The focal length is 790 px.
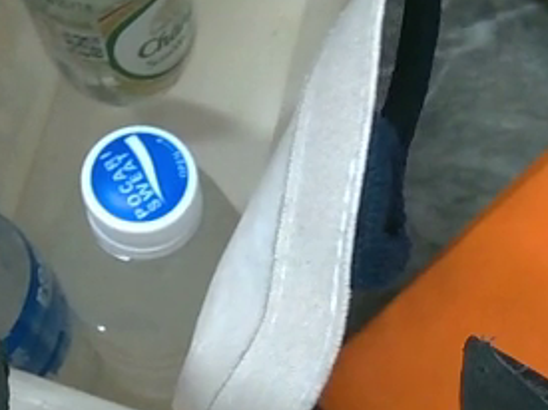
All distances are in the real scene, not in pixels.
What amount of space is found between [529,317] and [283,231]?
0.23 meters

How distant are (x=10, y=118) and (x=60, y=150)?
41 mm

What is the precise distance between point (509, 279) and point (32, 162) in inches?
9.77

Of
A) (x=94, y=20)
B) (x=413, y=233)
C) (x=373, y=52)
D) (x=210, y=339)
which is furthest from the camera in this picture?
(x=413, y=233)

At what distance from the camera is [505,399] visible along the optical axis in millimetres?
117

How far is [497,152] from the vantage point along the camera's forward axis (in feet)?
1.46

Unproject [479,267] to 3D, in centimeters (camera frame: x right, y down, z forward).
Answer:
(9.8, 3.0, 37.7)

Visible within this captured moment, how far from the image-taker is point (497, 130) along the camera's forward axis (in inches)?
17.67

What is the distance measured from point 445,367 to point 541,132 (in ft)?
0.54

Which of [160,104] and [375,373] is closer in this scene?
[375,373]

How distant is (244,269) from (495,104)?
30.9cm

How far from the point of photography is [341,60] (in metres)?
0.17

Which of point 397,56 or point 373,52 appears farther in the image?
point 397,56

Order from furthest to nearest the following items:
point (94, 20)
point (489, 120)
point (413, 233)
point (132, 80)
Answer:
1. point (489, 120)
2. point (413, 233)
3. point (132, 80)
4. point (94, 20)

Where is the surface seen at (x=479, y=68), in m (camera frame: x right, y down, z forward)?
(0.119, -0.078, 0.462)

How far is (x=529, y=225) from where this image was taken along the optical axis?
0.38 m

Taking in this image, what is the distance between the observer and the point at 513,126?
0.45m

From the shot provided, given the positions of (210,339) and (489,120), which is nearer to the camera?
(210,339)

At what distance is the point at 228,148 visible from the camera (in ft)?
1.39

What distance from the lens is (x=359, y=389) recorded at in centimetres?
35.2

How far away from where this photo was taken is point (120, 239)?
0.651 ft

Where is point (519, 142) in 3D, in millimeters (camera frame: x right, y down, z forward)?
(138, -35, 447)

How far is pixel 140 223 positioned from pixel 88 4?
0.11 metres
